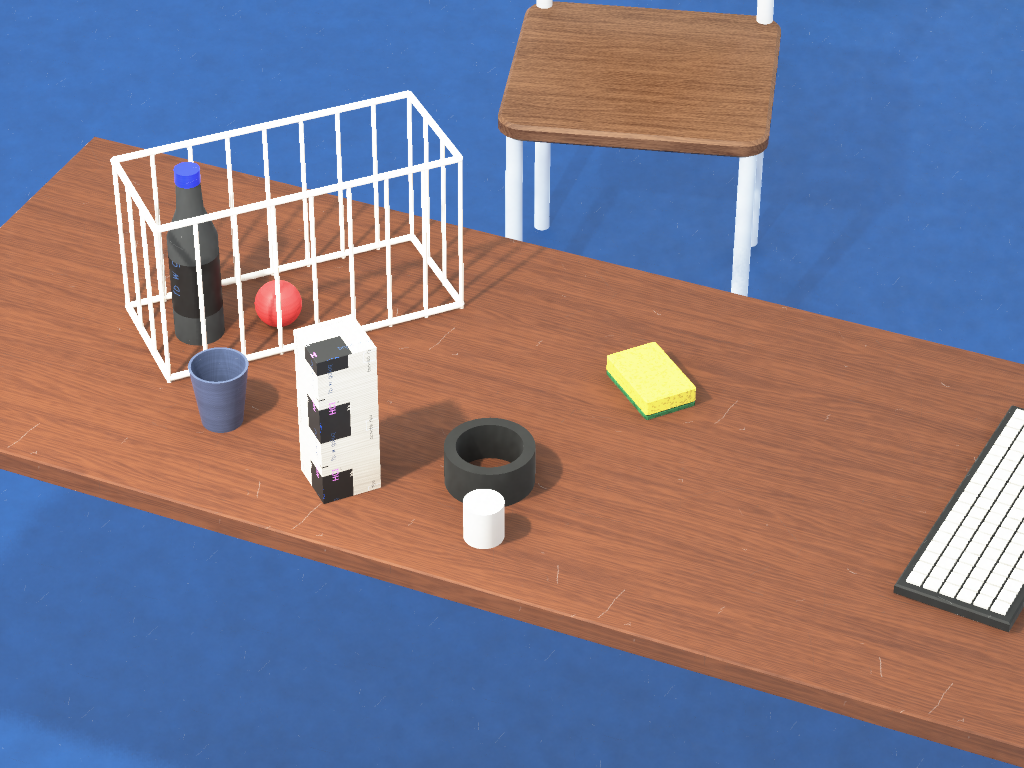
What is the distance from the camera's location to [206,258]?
3197 millimetres

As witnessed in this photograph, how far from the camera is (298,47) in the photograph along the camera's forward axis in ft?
18.054

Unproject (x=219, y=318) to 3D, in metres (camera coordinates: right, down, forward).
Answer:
(-0.349, -0.078, 3.261)

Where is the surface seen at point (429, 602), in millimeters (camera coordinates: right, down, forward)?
(-126, 334, 4175)

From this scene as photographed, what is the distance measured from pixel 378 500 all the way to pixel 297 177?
85.14 inches

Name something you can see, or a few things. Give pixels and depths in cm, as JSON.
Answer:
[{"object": "cylinder", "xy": [483, 518], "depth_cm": 294.5}, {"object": "cup", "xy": [219, 387], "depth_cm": 308.1}]

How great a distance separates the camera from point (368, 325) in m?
3.283

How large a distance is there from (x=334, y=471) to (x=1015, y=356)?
6.507 ft

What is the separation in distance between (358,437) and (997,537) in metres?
0.705

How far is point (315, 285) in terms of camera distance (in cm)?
321.4

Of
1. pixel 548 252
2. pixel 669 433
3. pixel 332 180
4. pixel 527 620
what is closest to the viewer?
pixel 527 620

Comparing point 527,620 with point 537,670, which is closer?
point 527,620

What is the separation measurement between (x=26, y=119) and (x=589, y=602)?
106.04 inches

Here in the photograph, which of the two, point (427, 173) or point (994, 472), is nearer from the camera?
point (994, 472)

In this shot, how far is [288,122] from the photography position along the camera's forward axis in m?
3.261

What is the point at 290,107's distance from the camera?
5.320 m

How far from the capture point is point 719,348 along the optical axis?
3264 millimetres

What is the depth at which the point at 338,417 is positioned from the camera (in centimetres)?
296.8
